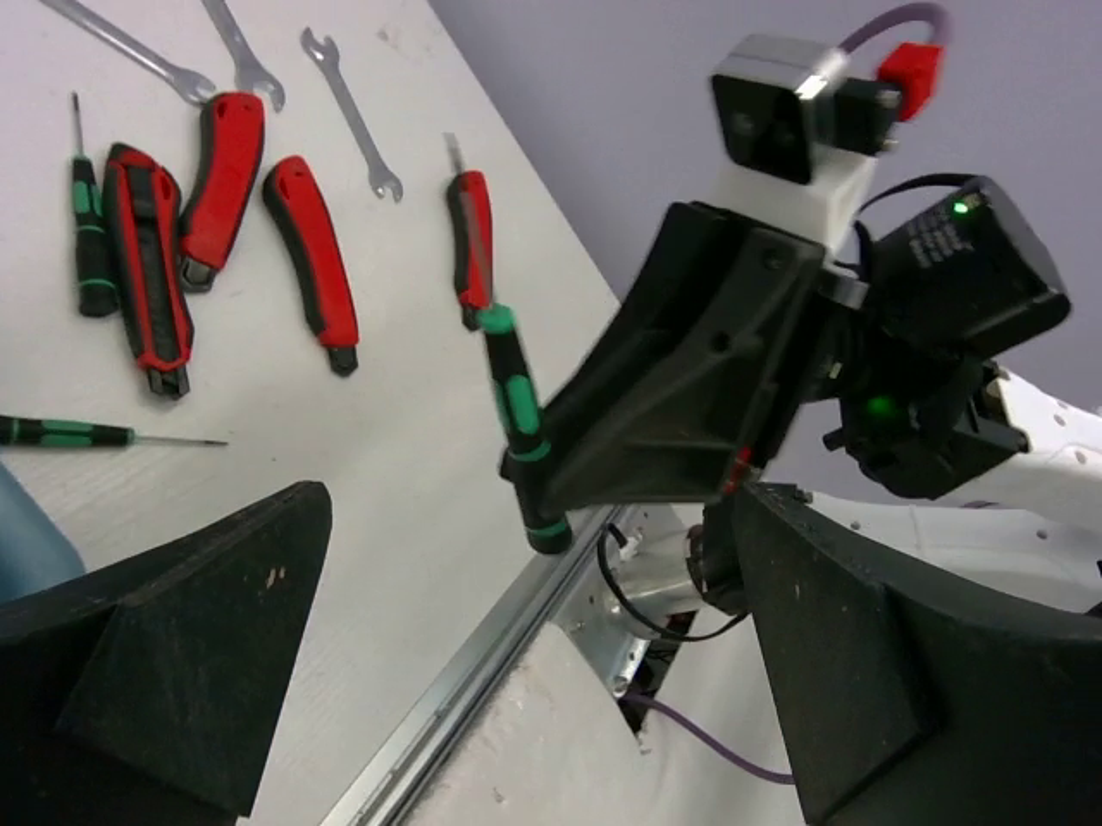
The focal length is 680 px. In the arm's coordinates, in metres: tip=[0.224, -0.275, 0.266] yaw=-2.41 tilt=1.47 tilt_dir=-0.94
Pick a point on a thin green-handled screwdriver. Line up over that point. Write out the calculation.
Thin green-handled screwdriver: at (69, 432)
Going straight down, the gripper lands at: (147, 668)
Offset right in the picture ≈ -0.067 m
Offset up in the picture ≈ 0.099 m
Picture right, in the arm's axes = (cos(yaw), sin(yaw)) = (cos(-2.41), sin(-2.41)) = (-0.744, -0.668)
Picture up, in the arm's axes = (-sin(yaw), cos(yaw)) = (0.668, -0.744)
Move = offset right × picture right + offset up × picture up = -0.067 × (-0.744, -0.668) + 0.099 × (0.668, -0.744) = (0.116, -0.029) m
Goal = tip + move = (0.224, -0.275) + (0.116, -0.029) = (0.340, -0.304) m
Length of the move = √(0.116² + (-0.029)²) = 0.120 m
Lined up already (within 0.02 m)? 0.120 ≥ 0.02, so no
